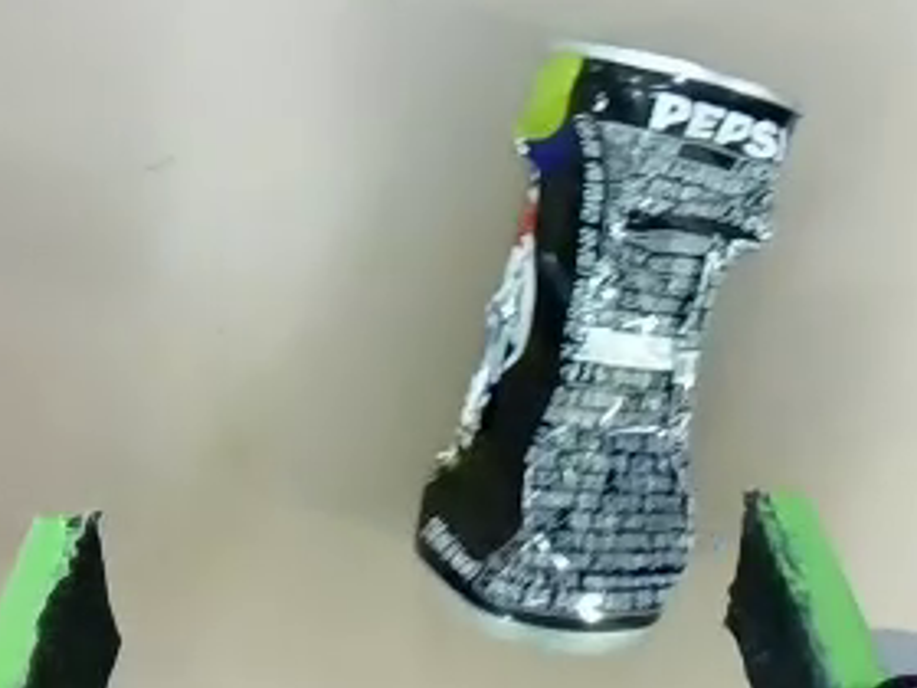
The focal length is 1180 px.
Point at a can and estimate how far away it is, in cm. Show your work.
Position in the image: (555, 506)
Edges: (530, 626), (674, 61)
Span in pixels = √((674 − 530)² + (626 − 61)²) = 583 px
Physical span ≈ 10.3 cm
Distance = focal length × physical span ÷ span in pixels = 1180 × 10.3 ÷ 583 = 20.8 cm
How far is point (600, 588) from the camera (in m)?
0.204
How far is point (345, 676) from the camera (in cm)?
25.6
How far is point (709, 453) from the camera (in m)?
0.254
